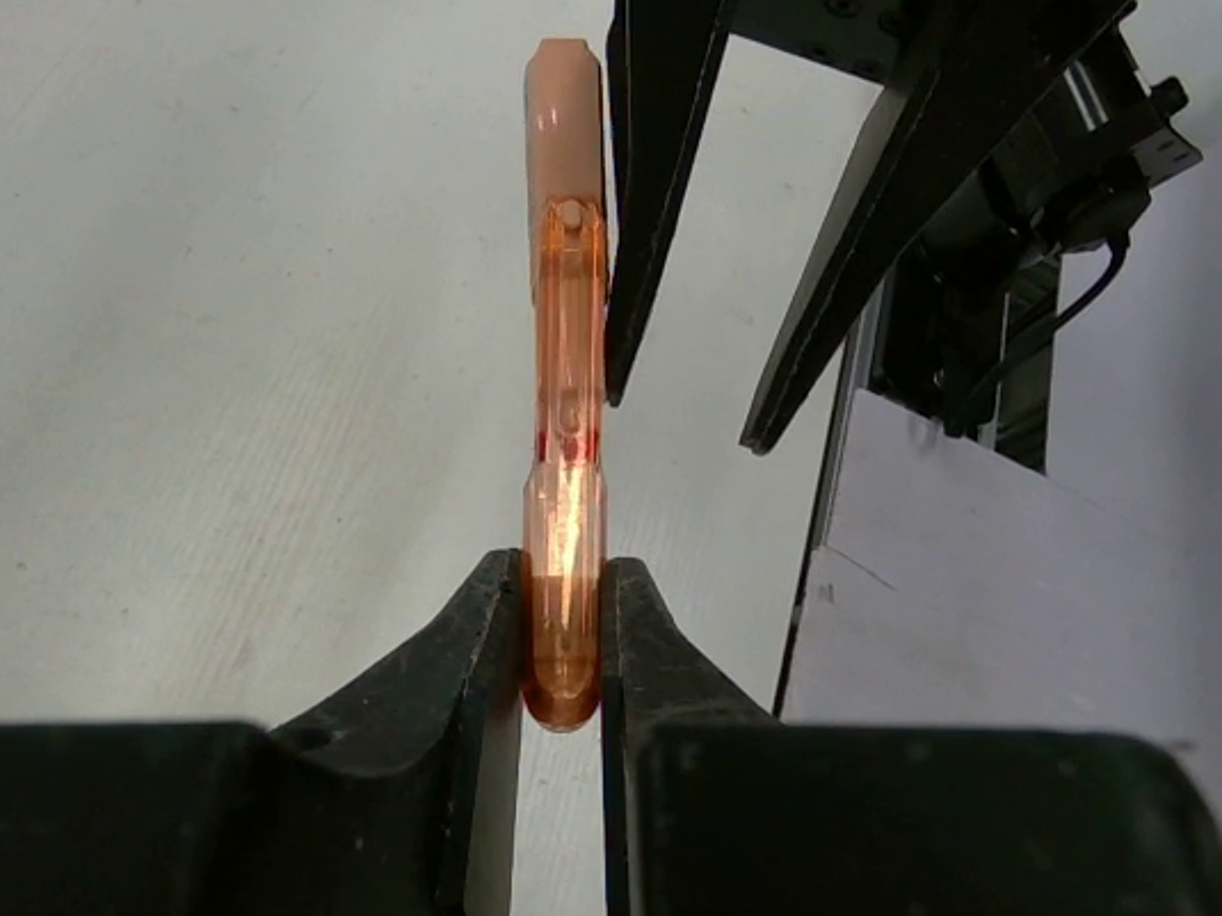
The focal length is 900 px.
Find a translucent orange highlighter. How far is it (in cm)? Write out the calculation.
Position in the image: (565, 113)
Edge pixels: (563, 729), (567, 40)
Span in the image = sqrt((567 - 563)^2 + (729 - 40)^2) = 689 px
Physical span ≈ 11.5 cm
Depth = focal length * physical span / span in the image = 900 * 11.5 / 689 = 15.0 cm
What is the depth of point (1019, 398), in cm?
49.5
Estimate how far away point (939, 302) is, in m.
0.484
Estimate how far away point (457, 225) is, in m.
0.419
